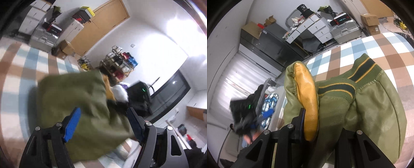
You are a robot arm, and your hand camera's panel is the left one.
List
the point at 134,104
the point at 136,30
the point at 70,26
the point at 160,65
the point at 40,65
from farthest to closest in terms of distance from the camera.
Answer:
the point at 136,30
the point at 160,65
the point at 70,26
the point at 40,65
the point at 134,104

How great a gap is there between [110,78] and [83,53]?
1226 mm

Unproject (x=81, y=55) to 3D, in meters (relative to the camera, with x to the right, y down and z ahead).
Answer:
(-0.670, -0.955, 2.153)

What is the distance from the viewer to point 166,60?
122.0 cm

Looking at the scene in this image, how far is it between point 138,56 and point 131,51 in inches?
8.28

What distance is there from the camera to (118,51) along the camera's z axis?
148.1 centimetres

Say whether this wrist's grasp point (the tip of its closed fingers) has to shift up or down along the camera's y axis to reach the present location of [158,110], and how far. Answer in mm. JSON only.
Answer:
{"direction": "down", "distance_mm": 610}

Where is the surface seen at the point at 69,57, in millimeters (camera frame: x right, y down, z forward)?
(-738, -637, 1495)

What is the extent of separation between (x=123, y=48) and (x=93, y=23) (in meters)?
0.999

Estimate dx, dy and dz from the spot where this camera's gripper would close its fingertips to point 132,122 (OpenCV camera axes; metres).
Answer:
(0.038, 0.013, -0.036)

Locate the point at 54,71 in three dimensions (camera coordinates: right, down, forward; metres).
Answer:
(-0.261, -0.087, 0.355)

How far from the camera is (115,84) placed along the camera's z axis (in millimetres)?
1572

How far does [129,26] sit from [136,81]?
162.9 cm

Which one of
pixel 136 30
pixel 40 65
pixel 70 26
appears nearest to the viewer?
pixel 40 65

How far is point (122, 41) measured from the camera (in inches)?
69.42

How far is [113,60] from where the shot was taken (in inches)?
58.11

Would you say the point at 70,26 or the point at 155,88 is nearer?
the point at 70,26

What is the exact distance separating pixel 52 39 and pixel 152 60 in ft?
6.237

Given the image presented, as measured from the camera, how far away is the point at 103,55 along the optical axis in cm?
196.3

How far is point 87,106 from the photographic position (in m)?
0.153

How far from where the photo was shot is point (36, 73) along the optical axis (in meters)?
0.246

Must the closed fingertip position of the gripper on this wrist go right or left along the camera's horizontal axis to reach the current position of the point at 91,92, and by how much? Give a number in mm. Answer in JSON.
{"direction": "left", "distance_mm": 27}

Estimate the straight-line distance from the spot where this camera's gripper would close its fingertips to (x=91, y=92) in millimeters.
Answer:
53

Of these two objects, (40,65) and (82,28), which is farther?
(82,28)

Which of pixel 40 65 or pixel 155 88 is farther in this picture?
pixel 155 88

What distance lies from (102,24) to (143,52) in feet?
4.233

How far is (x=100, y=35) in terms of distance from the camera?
190.8 cm
